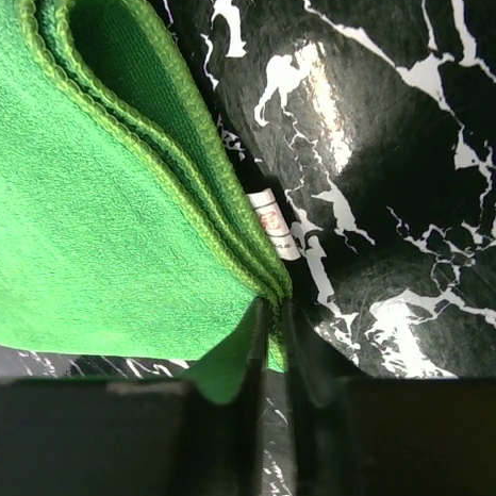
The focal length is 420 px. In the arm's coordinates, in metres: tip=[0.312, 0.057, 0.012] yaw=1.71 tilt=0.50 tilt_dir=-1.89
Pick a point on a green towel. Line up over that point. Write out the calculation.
Green towel: pixel (99, 231)
Where the gripper would land: (275, 306)
Gap right in the picture ~ -0.068 m
Gap up in the picture ~ 0.018 m
Picture right, in the arm's axes = (cos(yaw), sin(yaw)) = (cos(1.71), sin(1.71)) = (-0.139, 0.990)
Picture up, in the arm's axes = (-sin(yaw), cos(yaw)) = (-0.990, -0.139)
Move = gap right * picture right + gap up * picture up = -0.068 * (-0.139, 0.990) + 0.018 * (-0.990, -0.139) = (-0.008, -0.070) m
Target = tip + move = (0.312, 0.057) + (-0.008, -0.070) = (0.304, -0.013) m
Length of the move = sqrt((-0.008)**2 + (-0.070)**2) = 0.070 m
Already lined up (within 0.02 m)? 0.070 >= 0.02, so no
